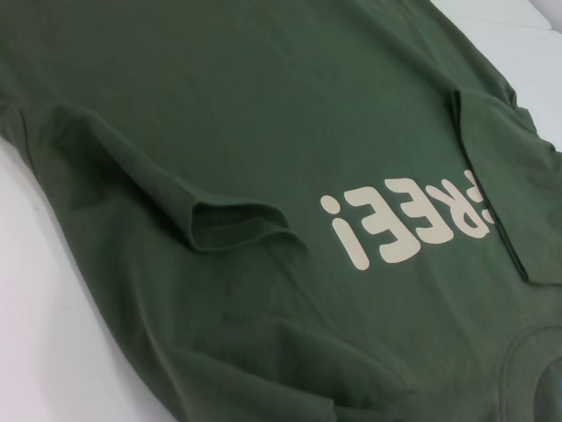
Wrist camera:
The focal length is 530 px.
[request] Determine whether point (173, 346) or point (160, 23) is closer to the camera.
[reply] Point (173, 346) is the nearer one.
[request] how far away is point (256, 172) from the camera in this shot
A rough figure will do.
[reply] It's 304 mm away.
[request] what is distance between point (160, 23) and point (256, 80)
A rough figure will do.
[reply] ~71 mm
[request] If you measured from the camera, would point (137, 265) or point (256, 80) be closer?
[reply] Point (137, 265).
